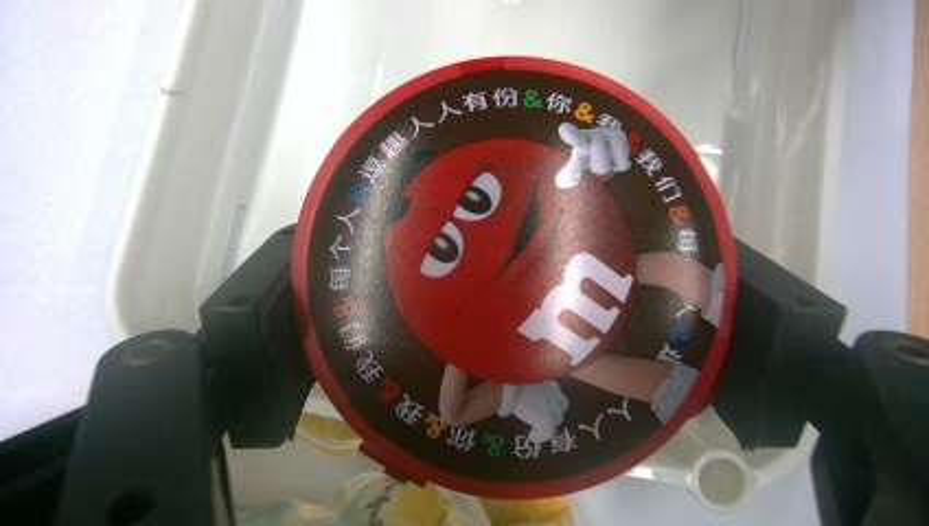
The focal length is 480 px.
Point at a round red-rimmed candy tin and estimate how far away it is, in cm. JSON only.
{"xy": [513, 248], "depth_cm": 7.9}
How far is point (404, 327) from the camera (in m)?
0.080
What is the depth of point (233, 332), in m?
0.072
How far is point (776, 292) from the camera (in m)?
0.074
